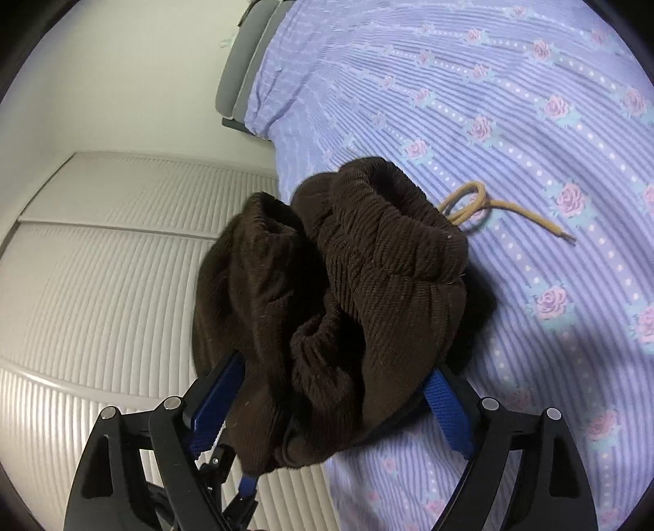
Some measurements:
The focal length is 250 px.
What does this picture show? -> A black gripper with blue pads is holding or reaching around a bunched-up dark brown garment with a tan cord, above a striped, flowered sheet.
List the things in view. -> Brown garment, tan cord, flowered sheet, ribbed pale panel, grey cushioned object, black gripper jaws
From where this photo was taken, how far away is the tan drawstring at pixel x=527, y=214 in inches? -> 3.8in
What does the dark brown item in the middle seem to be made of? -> It seems to be made of soft, ribbed fabric.
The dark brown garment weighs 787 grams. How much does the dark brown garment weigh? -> The dark brown garment weighs 787 grams.
